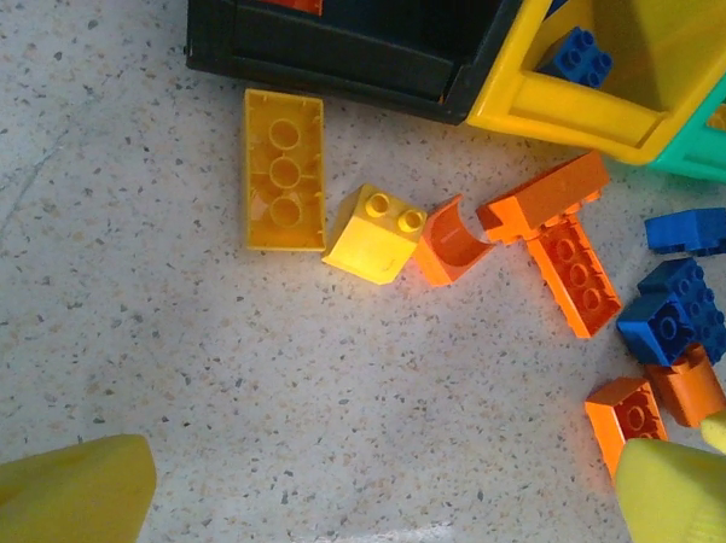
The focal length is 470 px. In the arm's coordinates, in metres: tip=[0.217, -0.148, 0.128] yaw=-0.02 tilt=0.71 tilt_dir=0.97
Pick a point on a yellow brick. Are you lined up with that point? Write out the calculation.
Yellow brick: at (378, 228)
Going straight down, the gripper lands at: (267, 394)
Gap right in the image ≈ 0.038 m
Gap up in the image ≈ 0.069 m
Image right, in the arm's axes = (cos(yaw), sin(yaw)) = (cos(-0.02), sin(-0.02)) = (1.000, -0.020)
Image up, in the arm's axes = (-sin(yaw), cos(yaw)) = (0.020, 1.000)
Move = gap right * image right + gap up * image up = 0.038 * (1.000, -0.020) + 0.069 * (0.020, 1.000) = (0.039, 0.068) m
Goal = tip + move = (0.217, -0.148) + (0.039, 0.068) = (0.256, -0.080) m
Length of the move = sqrt(0.039^2 + 0.068^2) = 0.078 m
Lined up (within 0.02 m)? 0.078 >= 0.02, so no
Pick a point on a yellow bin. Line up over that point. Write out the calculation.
Yellow bin: at (671, 47)
Going straight down, the gripper lands at: (267, 394)
Gap right in the image ≈ 0.191 m
Gap up in the image ≈ 0.174 m
Image right, in the arm's axes = (cos(yaw), sin(yaw)) = (cos(-0.02), sin(-0.02)) = (1.000, -0.020)
Image up, in the arm's axes = (-sin(yaw), cos(yaw)) = (0.020, 1.000)
Move = gap right * image right + gap up * image up = 0.191 * (1.000, -0.020) + 0.174 * (0.020, 1.000) = (0.194, 0.170) m
Goal = tip + move = (0.217, -0.148) + (0.194, 0.170) = (0.411, 0.022) m
Length of the move = sqrt(0.194^2 + 0.170^2) = 0.258 m
Lined up already (within 0.02 m)? 0.258 >= 0.02, so no
